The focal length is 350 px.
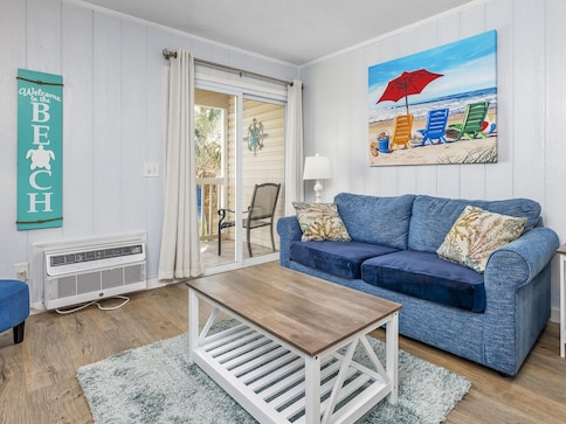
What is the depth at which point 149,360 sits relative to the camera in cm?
201

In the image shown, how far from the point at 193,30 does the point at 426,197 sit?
2.62 meters

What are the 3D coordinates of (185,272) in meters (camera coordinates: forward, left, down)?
(3.36, 0.92, 0.57)

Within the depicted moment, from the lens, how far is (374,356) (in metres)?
1.51

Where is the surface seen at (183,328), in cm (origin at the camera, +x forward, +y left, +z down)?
(244, 68, 80)

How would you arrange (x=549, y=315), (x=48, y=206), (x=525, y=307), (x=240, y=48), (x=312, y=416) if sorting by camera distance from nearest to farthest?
(x=312, y=416), (x=525, y=307), (x=549, y=315), (x=48, y=206), (x=240, y=48)

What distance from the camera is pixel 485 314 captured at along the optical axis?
177 centimetres

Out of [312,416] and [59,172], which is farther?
[59,172]

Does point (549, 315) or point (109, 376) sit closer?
point (109, 376)

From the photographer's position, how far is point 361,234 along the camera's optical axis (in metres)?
3.06

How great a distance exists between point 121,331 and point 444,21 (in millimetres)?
3458

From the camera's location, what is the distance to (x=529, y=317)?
6.10 feet

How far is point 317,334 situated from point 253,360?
2.12ft

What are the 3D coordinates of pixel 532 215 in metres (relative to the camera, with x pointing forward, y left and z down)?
(2.22, -1.66, 0.02)

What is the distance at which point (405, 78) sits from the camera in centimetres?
308

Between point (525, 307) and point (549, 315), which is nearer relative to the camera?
point (525, 307)

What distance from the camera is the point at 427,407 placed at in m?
1.52

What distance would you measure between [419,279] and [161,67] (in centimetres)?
285

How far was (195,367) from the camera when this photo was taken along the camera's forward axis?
75.1 inches

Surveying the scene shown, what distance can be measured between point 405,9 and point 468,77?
769 millimetres

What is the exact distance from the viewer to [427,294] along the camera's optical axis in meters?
1.98

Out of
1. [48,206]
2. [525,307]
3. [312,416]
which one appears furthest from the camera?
[48,206]

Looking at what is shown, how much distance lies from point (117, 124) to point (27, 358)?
72.5 inches
